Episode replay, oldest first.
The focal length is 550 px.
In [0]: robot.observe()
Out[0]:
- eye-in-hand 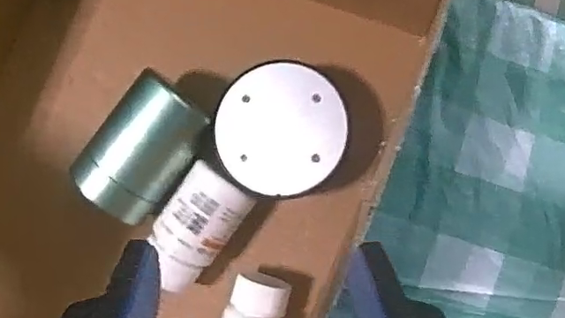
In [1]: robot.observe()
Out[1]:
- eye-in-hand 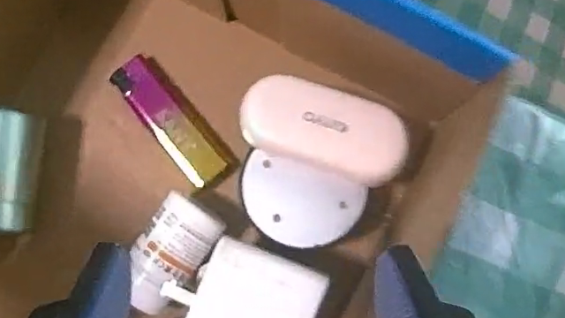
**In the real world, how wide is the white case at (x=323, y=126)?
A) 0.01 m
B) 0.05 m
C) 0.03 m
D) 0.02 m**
C

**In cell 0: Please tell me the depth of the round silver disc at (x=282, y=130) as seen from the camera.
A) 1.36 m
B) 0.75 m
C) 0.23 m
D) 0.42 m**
C

